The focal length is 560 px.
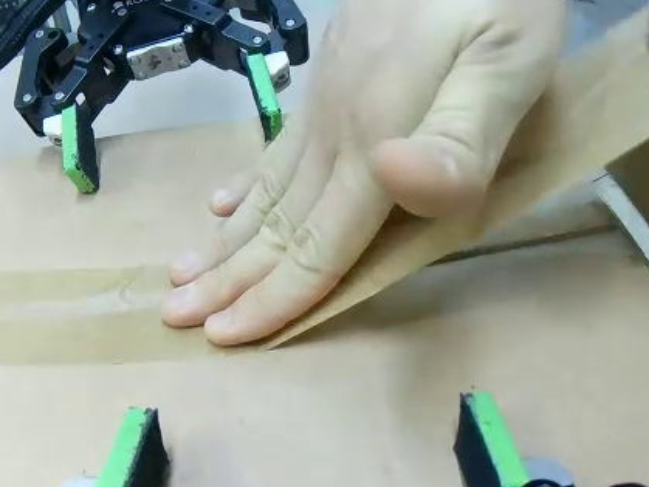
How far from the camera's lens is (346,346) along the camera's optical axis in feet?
0.603

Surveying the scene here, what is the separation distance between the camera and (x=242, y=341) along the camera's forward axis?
7.28 inches

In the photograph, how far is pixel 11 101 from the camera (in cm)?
56.9

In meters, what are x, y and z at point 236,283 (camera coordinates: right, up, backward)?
(-0.030, -0.013, -0.188)

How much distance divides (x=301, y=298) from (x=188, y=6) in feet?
0.598

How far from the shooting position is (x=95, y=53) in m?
0.262

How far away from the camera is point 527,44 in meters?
0.133

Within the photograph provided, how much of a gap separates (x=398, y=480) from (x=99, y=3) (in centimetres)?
27.8

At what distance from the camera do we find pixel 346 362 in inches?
7.07

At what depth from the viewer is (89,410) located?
155 mm

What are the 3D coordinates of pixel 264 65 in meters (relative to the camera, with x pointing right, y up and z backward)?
(-0.029, 0.087, -0.266)

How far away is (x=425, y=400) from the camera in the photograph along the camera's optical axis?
0.507 ft

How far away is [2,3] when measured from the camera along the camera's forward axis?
60.41 inches

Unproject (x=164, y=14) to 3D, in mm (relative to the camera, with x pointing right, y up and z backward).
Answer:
(-83, 122, -273)
